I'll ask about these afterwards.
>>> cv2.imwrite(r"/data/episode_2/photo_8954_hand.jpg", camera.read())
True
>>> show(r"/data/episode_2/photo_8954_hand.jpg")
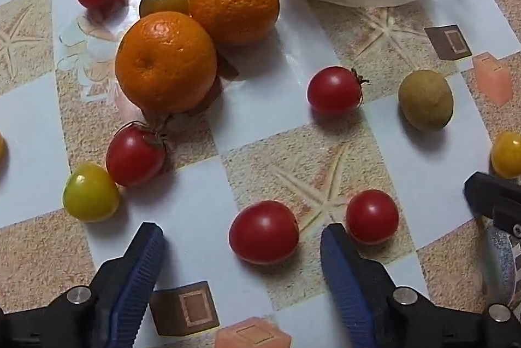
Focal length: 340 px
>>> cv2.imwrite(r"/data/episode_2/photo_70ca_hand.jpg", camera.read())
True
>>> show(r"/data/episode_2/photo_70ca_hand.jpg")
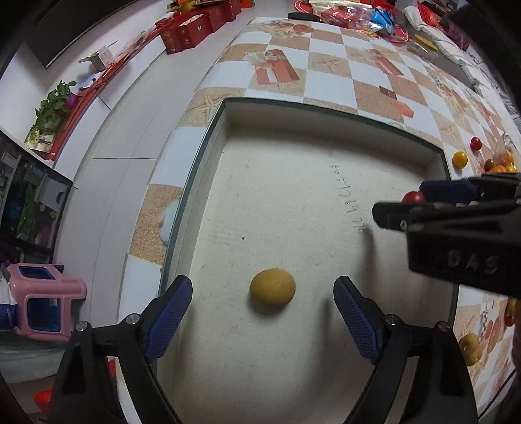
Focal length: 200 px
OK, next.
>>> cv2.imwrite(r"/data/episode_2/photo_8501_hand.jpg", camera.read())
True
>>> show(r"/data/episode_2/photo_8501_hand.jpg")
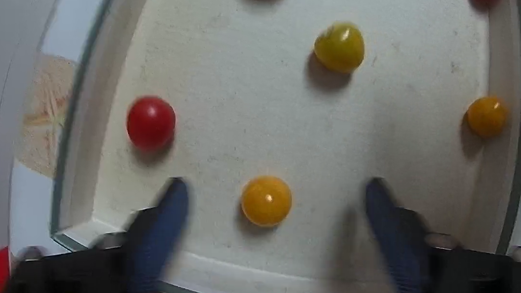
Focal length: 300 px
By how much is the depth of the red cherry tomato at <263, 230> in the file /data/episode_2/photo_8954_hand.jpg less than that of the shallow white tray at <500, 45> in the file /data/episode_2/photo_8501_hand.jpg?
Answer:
3.3 centimeters
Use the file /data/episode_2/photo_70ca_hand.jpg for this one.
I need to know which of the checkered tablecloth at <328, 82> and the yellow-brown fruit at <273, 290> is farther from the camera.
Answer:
The checkered tablecloth
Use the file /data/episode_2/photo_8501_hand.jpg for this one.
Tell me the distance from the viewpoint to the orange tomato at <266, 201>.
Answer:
11.4 centimeters
